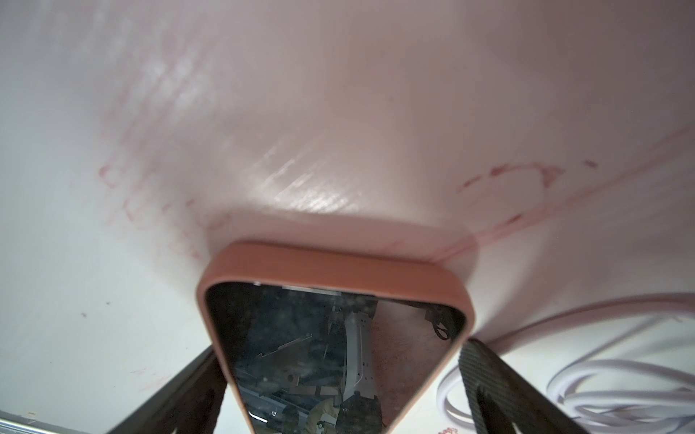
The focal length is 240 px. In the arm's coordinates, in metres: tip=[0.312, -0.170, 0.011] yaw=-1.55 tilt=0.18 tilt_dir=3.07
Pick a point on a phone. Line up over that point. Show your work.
Phone: at (336, 332)
Where the gripper would land: (345, 353)
Gap right in the picture ~ -0.002 m
Gap up in the picture ~ 0.028 m
Picture right, in the arm's axes = (cos(yaw), sin(yaw)) = (cos(-1.55), sin(-1.55)) = (0.021, -1.000)
Picture up, in the arm's axes = (-sin(yaw), cos(yaw)) = (1.000, 0.021)
Move = gap right * picture right + gap up * picture up = -0.002 * (0.021, -1.000) + 0.028 * (1.000, 0.021) = (0.028, 0.003) m
New position = tip + move = (0.312, -0.170) + (0.028, 0.003) = (0.340, -0.167) m
Length of the move = sqrt(0.028**2 + 0.003**2) = 0.028 m
Lined up before the move (within 0.02 m)? 0.028 >= 0.02, so no
